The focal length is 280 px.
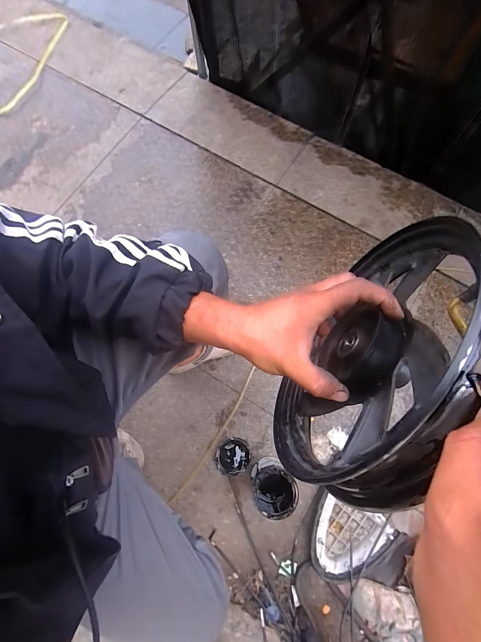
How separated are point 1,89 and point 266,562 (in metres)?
1.901

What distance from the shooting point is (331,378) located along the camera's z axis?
0.255 meters

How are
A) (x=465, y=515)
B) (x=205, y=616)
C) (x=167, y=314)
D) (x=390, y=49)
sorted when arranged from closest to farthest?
1. (x=465, y=515)
2. (x=167, y=314)
3. (x=205, y=616)
4. (x=390, y=49)

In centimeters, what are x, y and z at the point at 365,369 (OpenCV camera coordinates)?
(11.3, 4.4, 25.6)

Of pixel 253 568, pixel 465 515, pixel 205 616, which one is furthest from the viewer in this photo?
pixel 253 568

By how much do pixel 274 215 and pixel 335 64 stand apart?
62.2 centimetres

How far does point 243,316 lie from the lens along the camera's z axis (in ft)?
0.920

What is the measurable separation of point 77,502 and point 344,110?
5.167 ft

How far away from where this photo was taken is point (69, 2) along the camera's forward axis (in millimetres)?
1501

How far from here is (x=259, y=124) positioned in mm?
1096

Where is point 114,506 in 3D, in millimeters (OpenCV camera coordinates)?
(-227, 335, 511)

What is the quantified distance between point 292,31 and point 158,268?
162.1 centimetres

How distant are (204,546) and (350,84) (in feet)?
5.166

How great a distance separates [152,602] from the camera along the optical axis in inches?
18.75

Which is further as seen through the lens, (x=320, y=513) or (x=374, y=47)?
(x=374, y=47)

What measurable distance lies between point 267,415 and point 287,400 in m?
0.496

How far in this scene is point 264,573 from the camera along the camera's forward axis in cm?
72.6

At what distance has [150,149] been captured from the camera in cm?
106.5

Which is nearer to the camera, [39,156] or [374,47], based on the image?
[374,47]

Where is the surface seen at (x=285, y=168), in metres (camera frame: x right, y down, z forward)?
(0.168, -0.563, 1.051)

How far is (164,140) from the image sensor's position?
106.9 cm

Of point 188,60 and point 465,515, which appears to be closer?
point 465,515

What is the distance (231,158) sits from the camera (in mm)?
1049
